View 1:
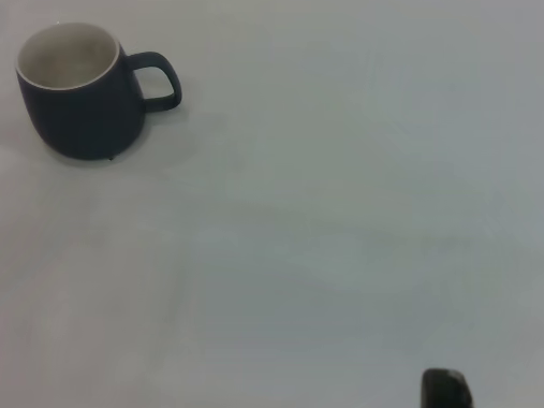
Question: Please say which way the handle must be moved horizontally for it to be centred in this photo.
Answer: Right.

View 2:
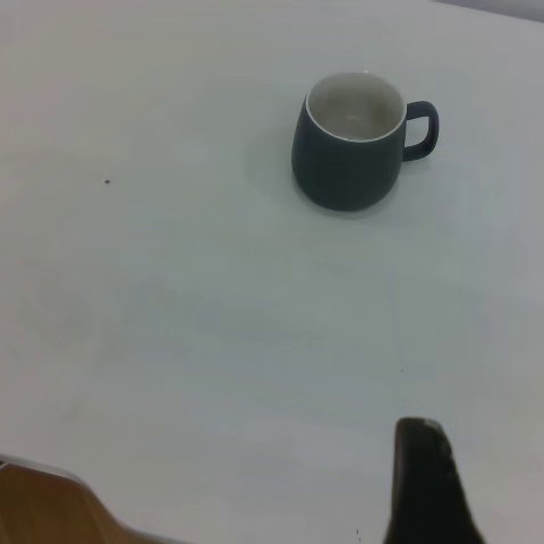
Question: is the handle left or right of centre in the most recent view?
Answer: Right.

